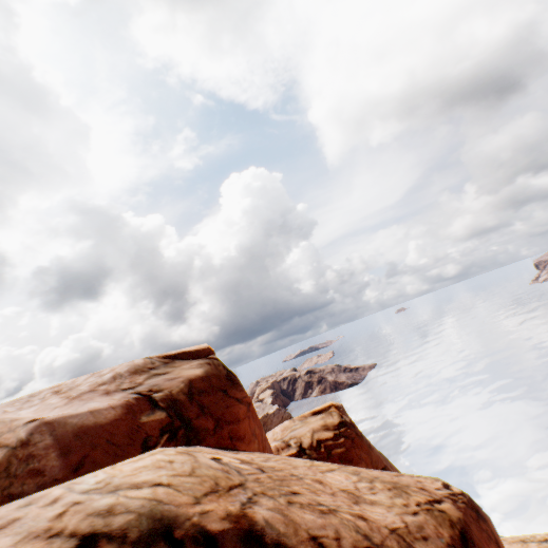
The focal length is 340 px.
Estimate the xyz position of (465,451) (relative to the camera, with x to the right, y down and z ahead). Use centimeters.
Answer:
(3012, 2781, 5374)

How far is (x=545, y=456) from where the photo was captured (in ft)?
147

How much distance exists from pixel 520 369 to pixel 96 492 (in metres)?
94.3

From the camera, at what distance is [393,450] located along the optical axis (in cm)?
6371

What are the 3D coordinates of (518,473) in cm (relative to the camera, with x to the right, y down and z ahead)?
(3151, 2557, 4380)

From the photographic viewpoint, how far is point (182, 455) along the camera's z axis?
7.61 meters

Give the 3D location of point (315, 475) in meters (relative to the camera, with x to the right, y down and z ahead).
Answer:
(1.06, 5.03, 8.78)

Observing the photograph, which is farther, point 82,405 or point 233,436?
point 233,436

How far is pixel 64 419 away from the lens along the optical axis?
9.19 meters

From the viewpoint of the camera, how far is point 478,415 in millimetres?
63181

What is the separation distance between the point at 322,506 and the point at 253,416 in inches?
290

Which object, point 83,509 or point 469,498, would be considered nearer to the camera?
point 83,509

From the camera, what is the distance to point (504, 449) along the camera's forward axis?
164 ft

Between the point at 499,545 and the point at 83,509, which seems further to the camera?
the point at 499,545

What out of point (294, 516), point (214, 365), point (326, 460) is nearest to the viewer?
point (294, 516)

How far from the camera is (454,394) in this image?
77.6 meters

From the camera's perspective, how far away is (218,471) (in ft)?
23.9

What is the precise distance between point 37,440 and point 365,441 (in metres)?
26.8

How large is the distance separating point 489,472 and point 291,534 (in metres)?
55.3

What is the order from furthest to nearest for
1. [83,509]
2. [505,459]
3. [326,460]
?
1. [505,459]
2. [326,460]
3. [83,509]

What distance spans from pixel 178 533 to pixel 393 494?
5836mm

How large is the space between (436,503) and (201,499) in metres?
6.12

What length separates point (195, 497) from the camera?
5601 millimetres
